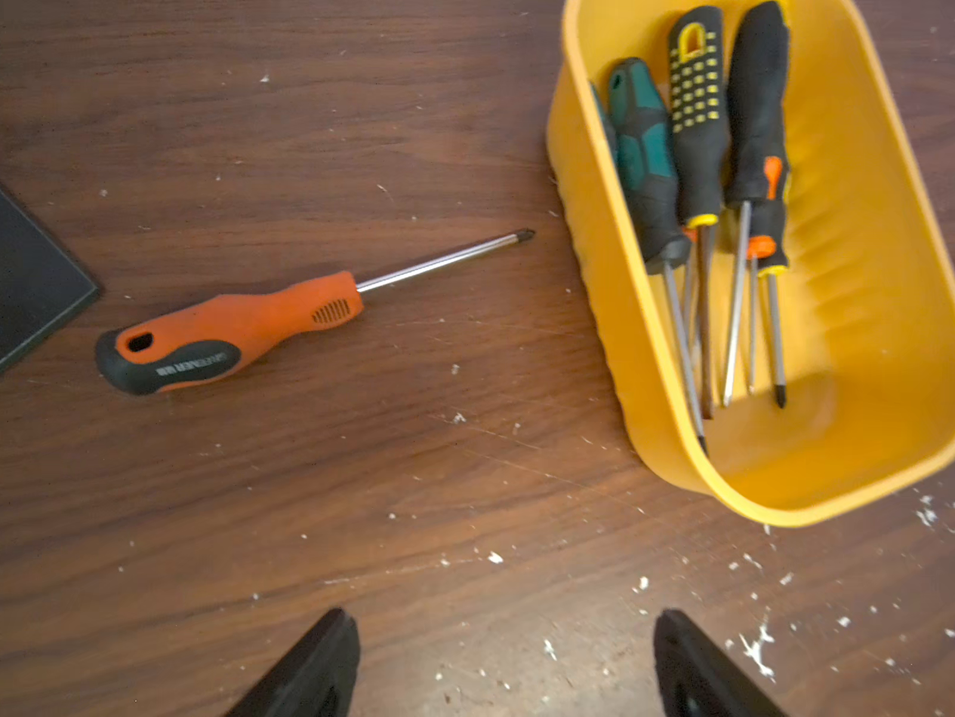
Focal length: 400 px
Which half of the photo would you search to find the part of the yellow box near (625, 305), left or right?
(1) right (2) left
1
Should a centred tool travel away from or towards the left side of the frame to grab the yellow box near (625, 305)?
(1) towards (2) away from
2
